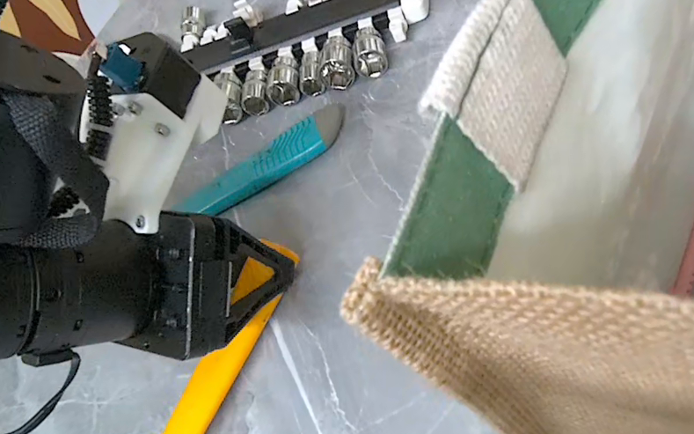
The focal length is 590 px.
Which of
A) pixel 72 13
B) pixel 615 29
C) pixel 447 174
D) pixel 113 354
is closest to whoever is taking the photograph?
pixel 447 174

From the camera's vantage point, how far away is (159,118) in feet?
1.068

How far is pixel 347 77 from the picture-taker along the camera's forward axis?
468 mm

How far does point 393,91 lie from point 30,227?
10.92 inches

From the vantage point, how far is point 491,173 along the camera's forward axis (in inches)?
5.49

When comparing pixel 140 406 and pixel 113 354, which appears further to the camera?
pixel 113 354

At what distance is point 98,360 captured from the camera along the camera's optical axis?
449mm

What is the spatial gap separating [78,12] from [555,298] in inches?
28.86

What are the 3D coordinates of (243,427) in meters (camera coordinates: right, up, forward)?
(-0.060, -0.121, 0.374)

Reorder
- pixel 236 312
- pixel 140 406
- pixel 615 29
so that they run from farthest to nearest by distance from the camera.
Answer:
1. pixel 140 406
2. pixel 236 312
3. pixel 615 29

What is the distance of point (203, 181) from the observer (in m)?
0.492

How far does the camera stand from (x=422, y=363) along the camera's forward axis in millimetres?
129

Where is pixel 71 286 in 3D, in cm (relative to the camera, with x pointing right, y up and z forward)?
(-11.6, -2.9, 28.0)

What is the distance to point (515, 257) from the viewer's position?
0.146m

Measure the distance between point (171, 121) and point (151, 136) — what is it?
0.012 metres

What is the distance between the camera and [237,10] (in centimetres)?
54.2

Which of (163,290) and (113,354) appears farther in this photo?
(113,354)

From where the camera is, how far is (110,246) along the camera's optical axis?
29.9 cm

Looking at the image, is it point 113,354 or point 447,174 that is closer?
point 447,174

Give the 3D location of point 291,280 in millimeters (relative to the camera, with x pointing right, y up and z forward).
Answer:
(-32, -39, 391)

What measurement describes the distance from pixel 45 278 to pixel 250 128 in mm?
252

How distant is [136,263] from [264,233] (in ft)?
0.461

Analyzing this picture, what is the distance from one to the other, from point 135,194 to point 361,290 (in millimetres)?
239
